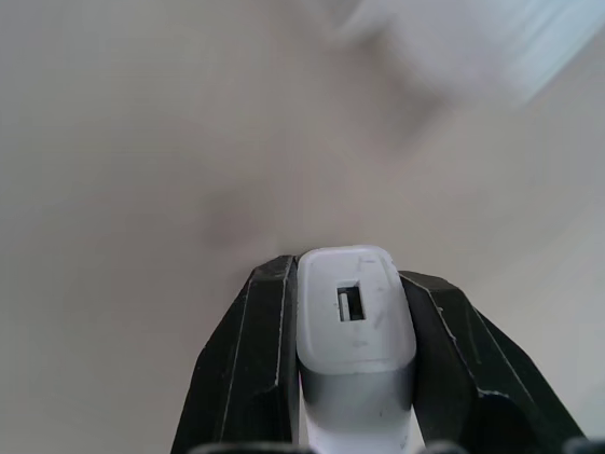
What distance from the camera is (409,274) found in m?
0.094

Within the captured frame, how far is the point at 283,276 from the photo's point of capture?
84 millimetres

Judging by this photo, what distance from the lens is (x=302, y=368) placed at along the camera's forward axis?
7.8cm

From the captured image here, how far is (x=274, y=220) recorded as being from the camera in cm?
11.0

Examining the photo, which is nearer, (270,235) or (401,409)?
(401,409)

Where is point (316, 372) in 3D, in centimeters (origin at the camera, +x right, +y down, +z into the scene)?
(0.3, 2.6, 7.6)

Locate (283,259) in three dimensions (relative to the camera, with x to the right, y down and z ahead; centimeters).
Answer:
(-0.4, 0.7, 9.6)

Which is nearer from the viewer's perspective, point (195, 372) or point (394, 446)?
point (195, 372)

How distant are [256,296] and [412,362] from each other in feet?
0.101

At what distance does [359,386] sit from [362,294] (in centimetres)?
1.9

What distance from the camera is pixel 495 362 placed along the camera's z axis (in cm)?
6.3

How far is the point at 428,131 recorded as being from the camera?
11.6 cm

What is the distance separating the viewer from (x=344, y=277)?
90 millimetres

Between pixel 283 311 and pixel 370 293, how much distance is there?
0.87 inches

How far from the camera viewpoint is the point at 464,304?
73 millimetres

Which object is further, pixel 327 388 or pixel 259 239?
pixel 259 239

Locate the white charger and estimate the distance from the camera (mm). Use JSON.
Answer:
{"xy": [356, 321], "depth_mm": 82}
